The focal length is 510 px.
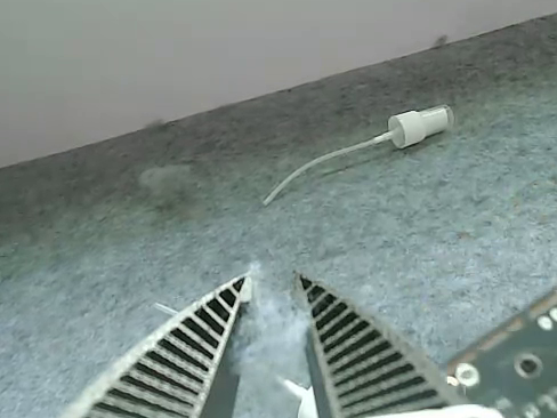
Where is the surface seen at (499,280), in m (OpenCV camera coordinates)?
(0.109, 0.035, 0.255)

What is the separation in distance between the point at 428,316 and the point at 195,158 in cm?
22.9

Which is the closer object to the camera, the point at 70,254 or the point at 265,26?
the point at 70,254

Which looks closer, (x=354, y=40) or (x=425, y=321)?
(x=425, y=321)

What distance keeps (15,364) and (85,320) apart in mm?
40

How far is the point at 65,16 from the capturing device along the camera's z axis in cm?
40.0

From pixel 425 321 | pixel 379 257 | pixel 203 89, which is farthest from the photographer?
pixel 203 89

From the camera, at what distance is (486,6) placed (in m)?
0.461

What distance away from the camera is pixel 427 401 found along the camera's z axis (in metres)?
0.088

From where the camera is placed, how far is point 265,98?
0.461 m

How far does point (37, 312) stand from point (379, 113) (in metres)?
0.275

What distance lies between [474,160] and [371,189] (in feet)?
0.227

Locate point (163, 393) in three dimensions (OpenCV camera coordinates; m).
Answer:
(-0.021, 0.034, 0.096)

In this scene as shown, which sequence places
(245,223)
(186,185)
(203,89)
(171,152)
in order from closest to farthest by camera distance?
(245,223), (186,185), (171,152), (203,89)

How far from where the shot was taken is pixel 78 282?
0.320 meters

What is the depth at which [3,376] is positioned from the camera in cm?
27.4

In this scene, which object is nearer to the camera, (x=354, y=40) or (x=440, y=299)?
(x=440, y=299)

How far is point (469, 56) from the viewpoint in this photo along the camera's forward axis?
0.443 meters

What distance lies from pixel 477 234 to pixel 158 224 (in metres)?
0.202

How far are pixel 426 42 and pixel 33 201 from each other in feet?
1.193

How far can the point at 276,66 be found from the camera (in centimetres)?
45.7

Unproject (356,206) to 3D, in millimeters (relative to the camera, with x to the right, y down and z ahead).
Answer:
(49, -2, 321)

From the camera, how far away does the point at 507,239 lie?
275mm
